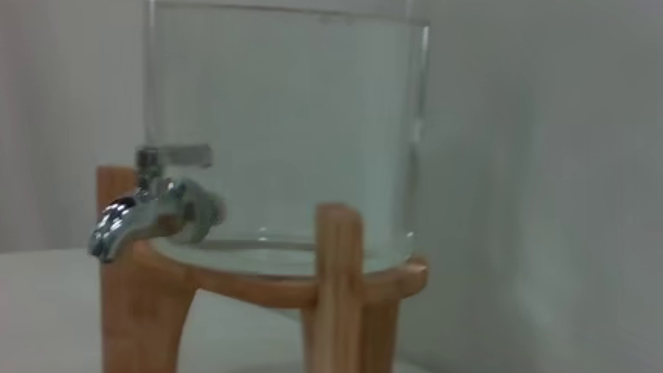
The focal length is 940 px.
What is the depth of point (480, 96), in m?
0.602
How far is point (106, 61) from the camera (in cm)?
92.3
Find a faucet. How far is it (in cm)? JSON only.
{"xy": [151, 206], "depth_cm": 45.1}
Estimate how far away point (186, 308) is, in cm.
55.5
